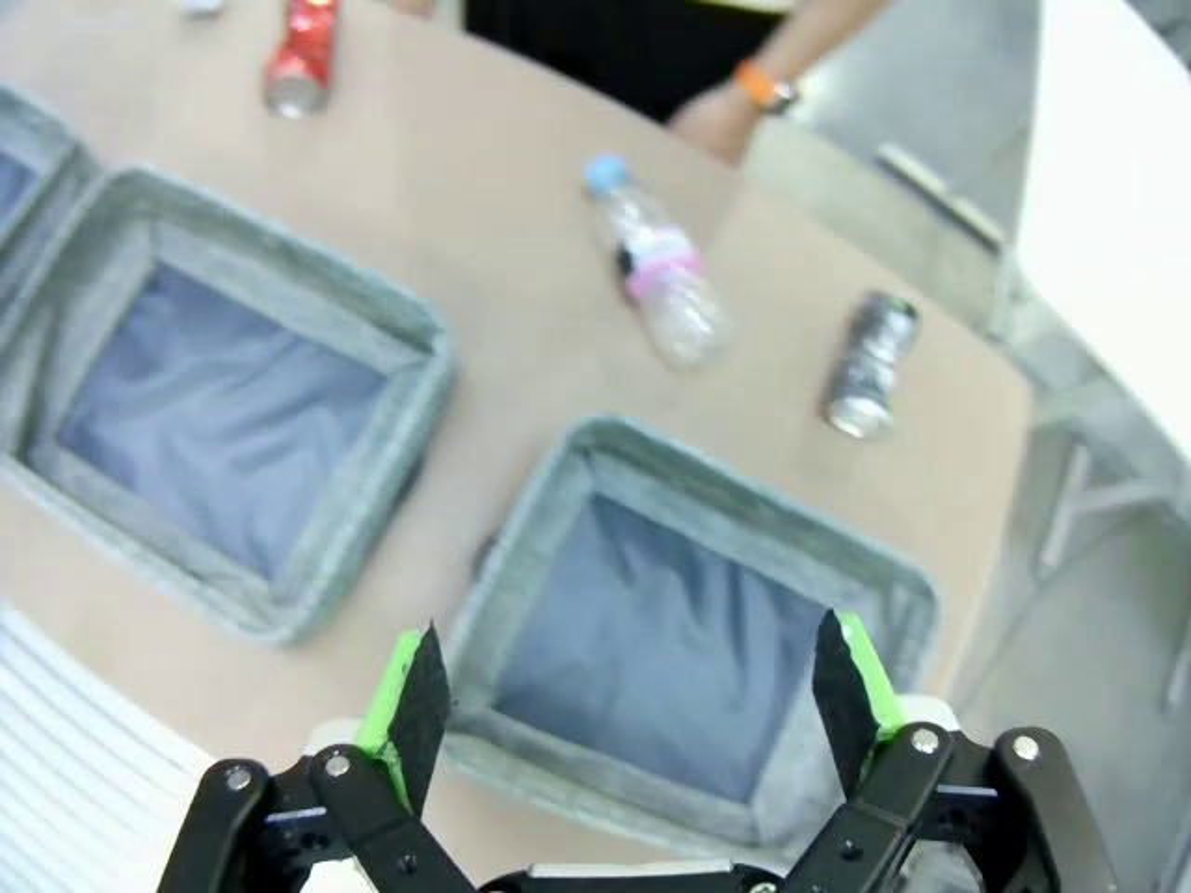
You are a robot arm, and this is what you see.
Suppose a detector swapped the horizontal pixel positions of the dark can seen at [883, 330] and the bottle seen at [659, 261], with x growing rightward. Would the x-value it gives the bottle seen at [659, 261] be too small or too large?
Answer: too large
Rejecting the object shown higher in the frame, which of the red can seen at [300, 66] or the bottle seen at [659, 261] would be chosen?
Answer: the bottle
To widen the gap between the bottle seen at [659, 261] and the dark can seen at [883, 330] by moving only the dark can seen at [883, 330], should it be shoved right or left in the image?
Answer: right
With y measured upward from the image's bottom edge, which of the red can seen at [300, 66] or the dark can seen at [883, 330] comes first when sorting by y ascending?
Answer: the dark can
